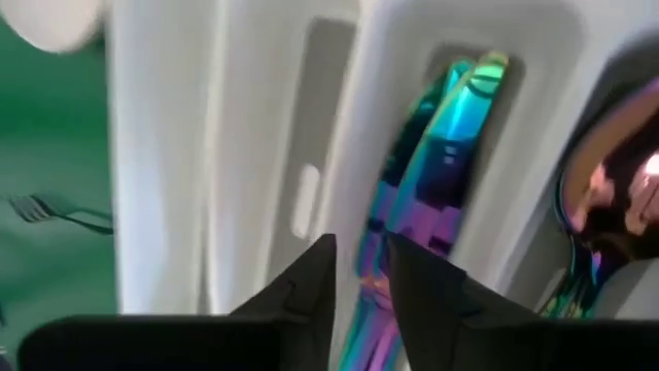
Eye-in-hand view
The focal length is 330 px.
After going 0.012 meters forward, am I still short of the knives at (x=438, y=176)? yep
